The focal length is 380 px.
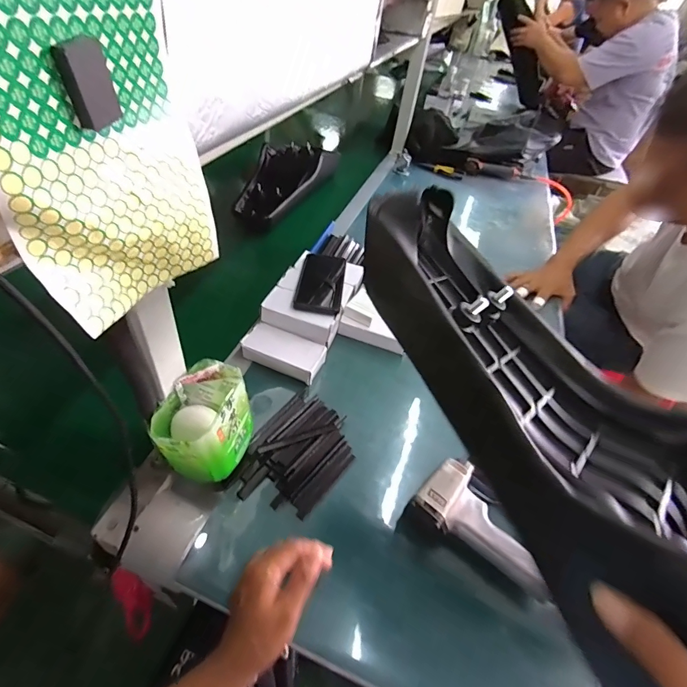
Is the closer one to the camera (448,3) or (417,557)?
(417,557)

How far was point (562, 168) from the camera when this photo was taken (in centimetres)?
224.2

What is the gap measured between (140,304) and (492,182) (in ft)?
4.40

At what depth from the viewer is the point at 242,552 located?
436mm

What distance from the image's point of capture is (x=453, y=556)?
0.46 m

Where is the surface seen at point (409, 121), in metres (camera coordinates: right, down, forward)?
(0.225, -0.793, 1.426)

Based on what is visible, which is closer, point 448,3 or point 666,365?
point 666,365

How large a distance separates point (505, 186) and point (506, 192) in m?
0.04

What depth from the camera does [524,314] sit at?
34.4 centimetres

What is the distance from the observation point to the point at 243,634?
0.31m

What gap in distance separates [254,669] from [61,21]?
45.5cm

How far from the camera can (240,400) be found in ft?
1.37

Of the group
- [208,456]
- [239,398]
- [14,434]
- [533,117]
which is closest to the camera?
[208,456]

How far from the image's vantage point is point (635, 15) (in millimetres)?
1816

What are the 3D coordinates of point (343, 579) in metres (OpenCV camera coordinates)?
(-0.003, 0.312, 0.495)

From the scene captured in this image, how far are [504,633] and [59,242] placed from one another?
0.53m

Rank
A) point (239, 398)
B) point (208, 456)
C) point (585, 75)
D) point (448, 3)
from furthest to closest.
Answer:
point (585, 75)
point (448, 3)
point (239, 398)
point (208, 456)

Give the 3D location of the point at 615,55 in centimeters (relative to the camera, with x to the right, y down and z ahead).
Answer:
(122.8, -131.2, 191.0)

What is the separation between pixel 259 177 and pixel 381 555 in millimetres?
942

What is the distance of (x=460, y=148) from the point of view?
1441 millimetres

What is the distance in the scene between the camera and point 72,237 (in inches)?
9.01

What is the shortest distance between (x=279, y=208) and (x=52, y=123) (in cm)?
73.3

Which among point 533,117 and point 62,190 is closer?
point 62,190
